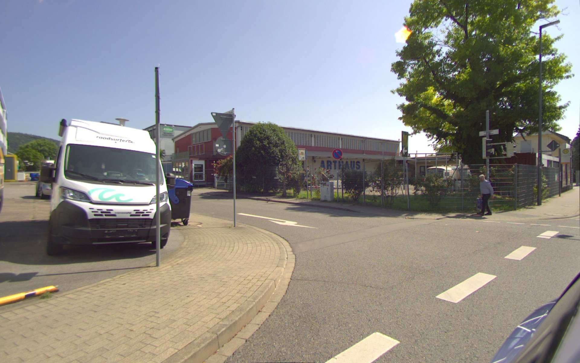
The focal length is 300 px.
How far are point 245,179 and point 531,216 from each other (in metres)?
18.2

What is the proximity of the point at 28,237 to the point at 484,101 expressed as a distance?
65.7 feet

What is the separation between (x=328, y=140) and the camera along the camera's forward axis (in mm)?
47536

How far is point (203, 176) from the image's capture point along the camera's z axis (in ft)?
122

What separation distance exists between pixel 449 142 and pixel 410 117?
387 centimetres

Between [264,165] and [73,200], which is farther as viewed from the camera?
[264,165]

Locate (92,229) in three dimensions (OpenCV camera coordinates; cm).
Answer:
(-326, 84, 504)

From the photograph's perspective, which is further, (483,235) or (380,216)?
(380,216)

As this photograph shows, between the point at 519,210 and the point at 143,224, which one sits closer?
the point at 143,224

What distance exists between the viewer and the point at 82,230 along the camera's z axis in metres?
4.94

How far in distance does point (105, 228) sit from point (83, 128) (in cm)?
259

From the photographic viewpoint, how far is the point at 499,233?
316 inches

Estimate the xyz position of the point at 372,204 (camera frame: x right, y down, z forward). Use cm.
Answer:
(445, 133, 1538)

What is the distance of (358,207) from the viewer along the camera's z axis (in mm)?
14842

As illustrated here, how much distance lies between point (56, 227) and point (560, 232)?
38.7ft

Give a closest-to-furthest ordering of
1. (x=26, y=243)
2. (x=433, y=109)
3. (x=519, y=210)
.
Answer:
(x=26, y=243) < (x=519, y=210) < (x=433, y=109)

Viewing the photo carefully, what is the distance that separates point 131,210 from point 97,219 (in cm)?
55

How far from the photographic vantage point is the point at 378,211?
13851 millimetres

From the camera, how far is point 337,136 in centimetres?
4903

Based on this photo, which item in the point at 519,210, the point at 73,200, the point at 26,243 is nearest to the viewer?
the point at 73,200

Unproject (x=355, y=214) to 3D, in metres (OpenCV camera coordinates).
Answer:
(2.90, 1.49, 12.58)

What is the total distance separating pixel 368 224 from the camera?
9843 millimetres

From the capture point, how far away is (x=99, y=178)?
18.6 feet
